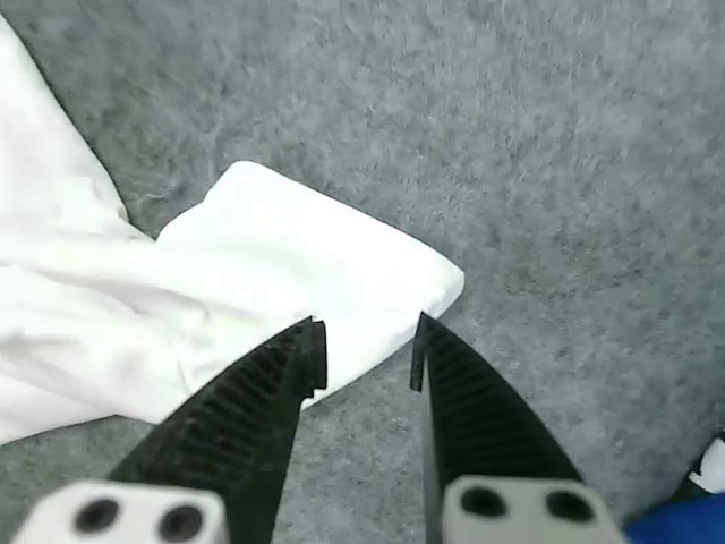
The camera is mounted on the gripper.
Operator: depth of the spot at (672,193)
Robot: About 19.5 cm
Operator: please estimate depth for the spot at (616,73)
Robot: About 18.7 cm
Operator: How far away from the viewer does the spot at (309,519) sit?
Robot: About 22.4 cm
